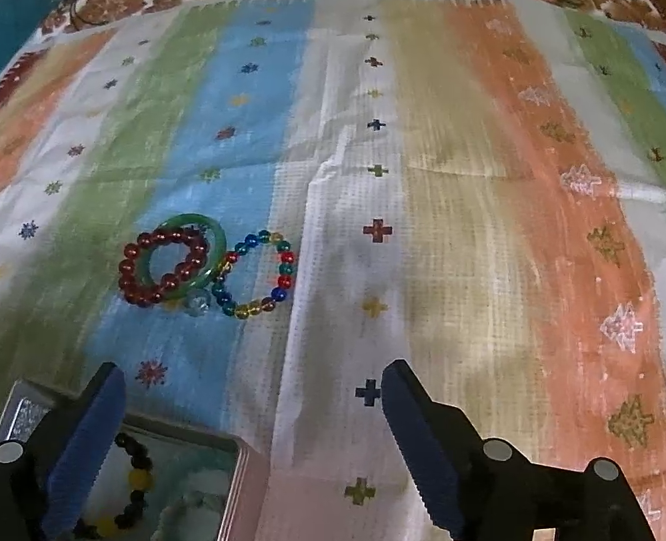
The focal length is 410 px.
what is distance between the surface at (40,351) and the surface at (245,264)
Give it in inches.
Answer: 6.9 inches
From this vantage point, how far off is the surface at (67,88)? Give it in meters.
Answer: 0.458 meters
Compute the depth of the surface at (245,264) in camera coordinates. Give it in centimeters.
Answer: 28.6 centimeters
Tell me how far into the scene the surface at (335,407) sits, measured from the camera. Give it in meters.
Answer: 0.228 meters
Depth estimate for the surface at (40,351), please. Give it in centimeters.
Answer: 25.0 centimeters
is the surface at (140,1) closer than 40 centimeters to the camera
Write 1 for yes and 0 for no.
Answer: 0
